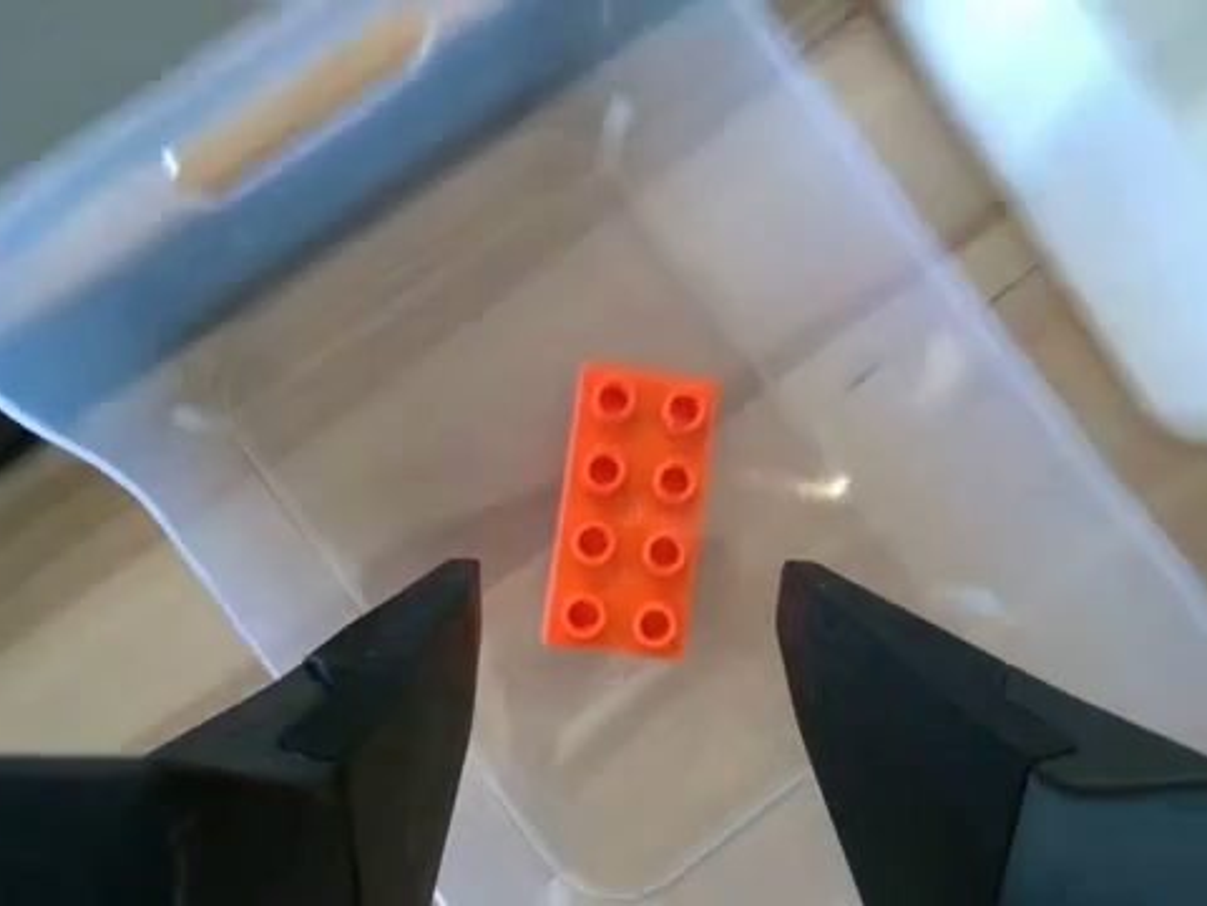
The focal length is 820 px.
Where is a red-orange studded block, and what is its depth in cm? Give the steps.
Location: (624, 504)
Edge pixels: (611, 651), (651, 372)
Size in the image = sqrt((651 - 611)^2 + (651 - 372)^2) = 282 px
True size ≈ 6.2 cm
Distance = focal length * true size / size in the image = 820 * 6.2 / 282 = 18.0 cm
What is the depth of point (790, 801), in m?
0.20
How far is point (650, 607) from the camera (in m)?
0.18
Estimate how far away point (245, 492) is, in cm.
20.1
